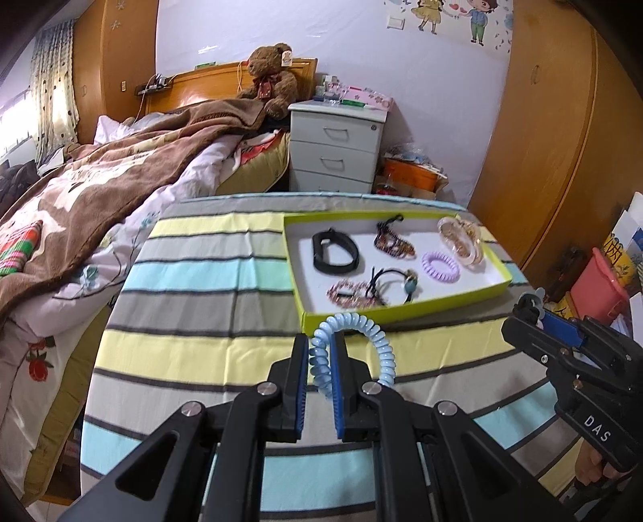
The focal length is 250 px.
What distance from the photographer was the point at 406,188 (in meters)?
1.15

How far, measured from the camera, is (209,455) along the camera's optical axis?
54 millimetres

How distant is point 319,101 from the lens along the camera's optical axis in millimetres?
996

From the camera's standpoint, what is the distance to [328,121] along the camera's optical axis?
0.86 meters

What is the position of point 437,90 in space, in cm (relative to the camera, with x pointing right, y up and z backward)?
(65.3, 101.5, -94.0)

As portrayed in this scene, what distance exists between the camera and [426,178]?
1114 mm

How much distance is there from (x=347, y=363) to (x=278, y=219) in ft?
0.93

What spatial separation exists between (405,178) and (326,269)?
109.3 centimetres

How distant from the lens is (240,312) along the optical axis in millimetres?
227

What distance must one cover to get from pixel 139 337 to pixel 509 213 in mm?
1161

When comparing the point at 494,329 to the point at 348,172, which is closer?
the point at 494,329

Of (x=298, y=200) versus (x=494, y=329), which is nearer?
(x=494, y=329)

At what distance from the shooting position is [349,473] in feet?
0.44

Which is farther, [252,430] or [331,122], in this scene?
[331,122]

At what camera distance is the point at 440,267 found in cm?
29.8

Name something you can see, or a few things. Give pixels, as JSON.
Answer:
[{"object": "pale blue coil hair tie", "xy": [353, 349]}]

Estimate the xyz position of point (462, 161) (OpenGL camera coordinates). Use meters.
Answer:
(0.853, 0.679, -1.159)

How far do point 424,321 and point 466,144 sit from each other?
138.8cm
